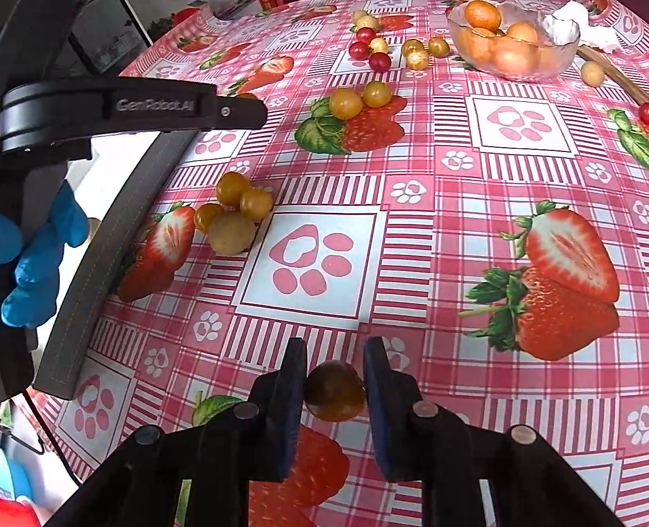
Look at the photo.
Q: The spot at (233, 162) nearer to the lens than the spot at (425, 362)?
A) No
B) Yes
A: A) No
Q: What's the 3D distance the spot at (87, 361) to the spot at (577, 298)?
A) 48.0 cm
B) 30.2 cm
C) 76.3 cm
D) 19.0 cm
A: B) 30.2 cm
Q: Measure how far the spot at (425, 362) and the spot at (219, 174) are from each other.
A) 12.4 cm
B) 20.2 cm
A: B) 20.2 cm
